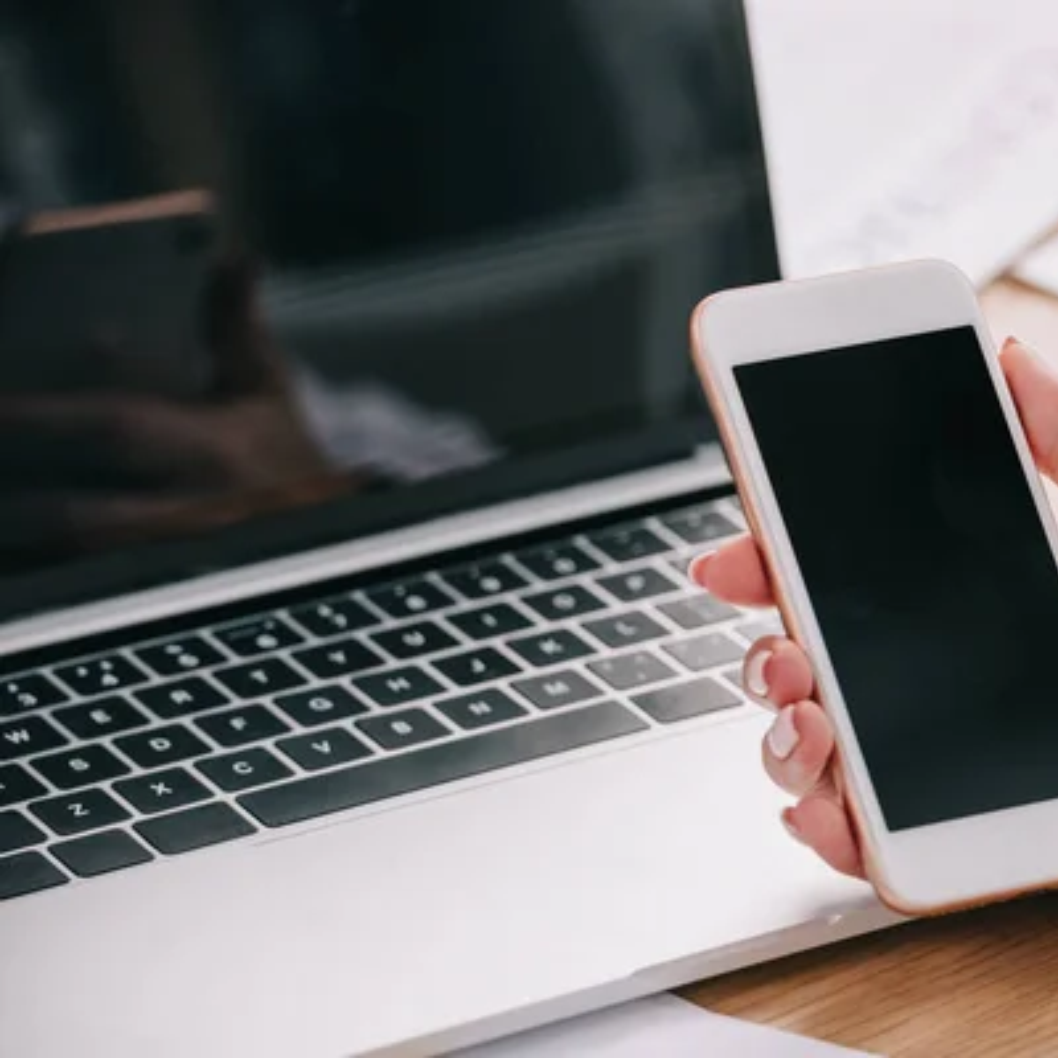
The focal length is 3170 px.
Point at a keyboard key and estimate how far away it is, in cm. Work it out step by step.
Pixel: (437, 765)
Edges: (247, 808), (638, 718)
Apparent size = sqrt((638 - 247)^2 + (808 - 718)^2) = 401 px
Real size: about 8.7 cm
Depth = focal length * real size / apparent size = 3170 * 8.7 / 401 = 68.8 cm
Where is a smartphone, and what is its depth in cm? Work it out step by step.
Pixel: (927, 585)
Edges: (805, 284), (1043, 887)
Apparent size = sqrt((1043 - 805)^2 + (887 - 284)^2) = 648 px
Real size: about 13.3 cm
Depth = focal length * real size / apparent size = 3170 * 13.3 / 648 = 65.1 cm
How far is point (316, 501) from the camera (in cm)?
76.8
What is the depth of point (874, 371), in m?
0.666
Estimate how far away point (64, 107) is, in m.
0.726
